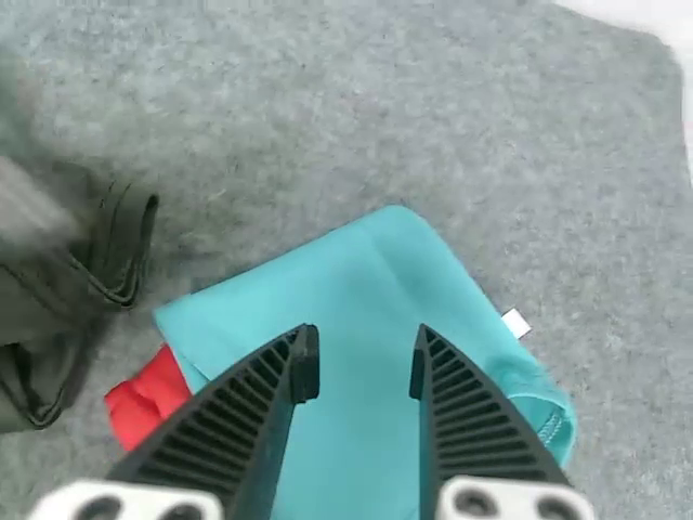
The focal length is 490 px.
### What distance separates the teal shirt near (358, 294) from the camera? Roughly is fine.
10 inches

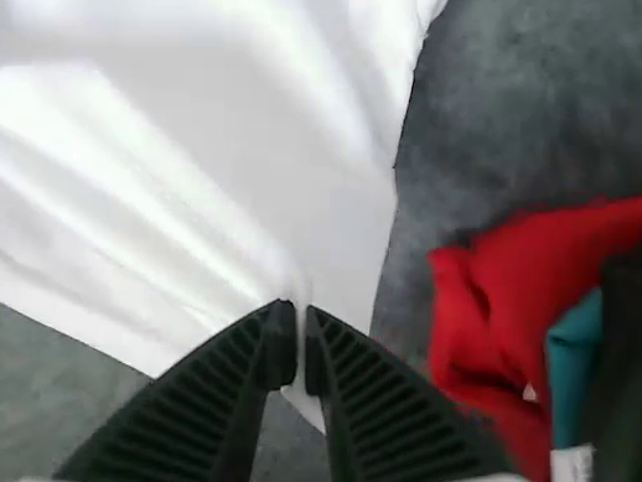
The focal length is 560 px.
### What distance separates the spot at pixel (631, 103) from the camera? Roughly is fine.
9 inches

